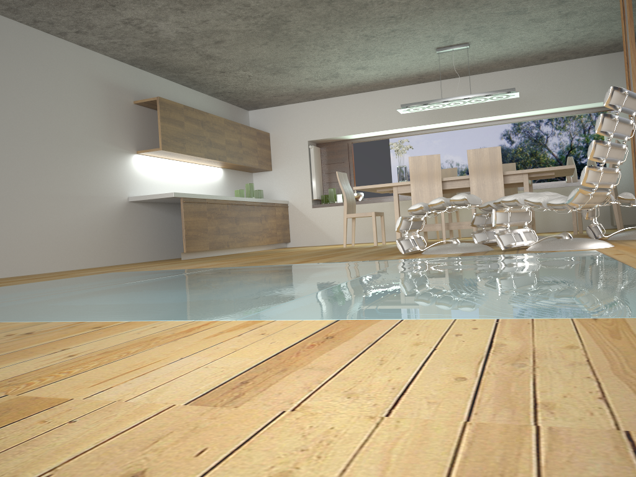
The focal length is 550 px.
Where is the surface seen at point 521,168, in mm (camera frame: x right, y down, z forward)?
(3152, -827, 8532)

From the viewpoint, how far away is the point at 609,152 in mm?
3463

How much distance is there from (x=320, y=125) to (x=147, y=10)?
171 inches

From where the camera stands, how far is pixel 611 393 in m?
0.67

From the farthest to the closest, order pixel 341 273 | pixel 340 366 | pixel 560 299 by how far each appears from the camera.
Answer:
pixel 341 273 > pixel 560 299 > pixel 340 366

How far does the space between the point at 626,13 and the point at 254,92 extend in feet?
16.9

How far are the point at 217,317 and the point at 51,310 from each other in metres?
0.81

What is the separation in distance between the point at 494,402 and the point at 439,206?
11.4 ft

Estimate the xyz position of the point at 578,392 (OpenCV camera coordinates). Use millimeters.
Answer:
(321, 210, 678)

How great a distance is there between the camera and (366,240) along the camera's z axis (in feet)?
29.4

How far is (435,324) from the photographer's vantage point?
121 centimetres

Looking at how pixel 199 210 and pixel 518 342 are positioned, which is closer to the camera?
pixel 518 342

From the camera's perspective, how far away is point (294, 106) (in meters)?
9.42

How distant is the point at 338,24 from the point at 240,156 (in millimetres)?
3150

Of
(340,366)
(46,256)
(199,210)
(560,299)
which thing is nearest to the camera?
(340,366)

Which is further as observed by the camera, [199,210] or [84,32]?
[199,210]

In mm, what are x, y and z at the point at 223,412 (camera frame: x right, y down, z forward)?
(-118, 239, 691)

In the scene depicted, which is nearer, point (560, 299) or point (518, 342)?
point (518, 342)

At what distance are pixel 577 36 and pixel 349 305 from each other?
666 centimetres

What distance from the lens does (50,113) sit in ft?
18.4

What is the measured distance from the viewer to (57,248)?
5584 millimetres

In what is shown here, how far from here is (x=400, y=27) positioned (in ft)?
20.2

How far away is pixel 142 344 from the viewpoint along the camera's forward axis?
3.94 ft
